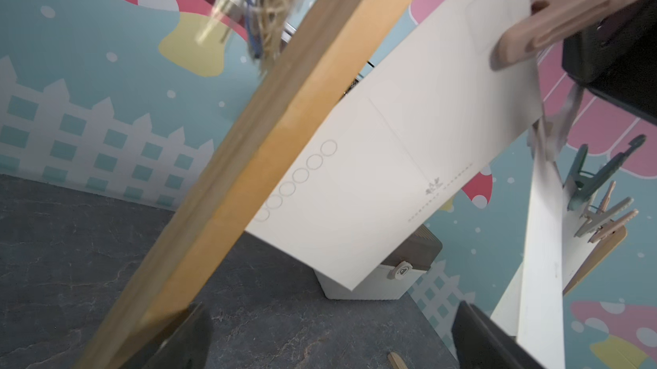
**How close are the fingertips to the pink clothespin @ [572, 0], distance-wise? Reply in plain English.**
15.1 cm from the fingertips.

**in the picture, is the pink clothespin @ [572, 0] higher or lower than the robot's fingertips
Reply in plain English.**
In the picture, the pink clothespin @ [572, 0] appears higher than the robot's fingertips.

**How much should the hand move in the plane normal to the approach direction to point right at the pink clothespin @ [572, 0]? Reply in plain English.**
Move 9.8 cm to the right and 9.7 cm up.

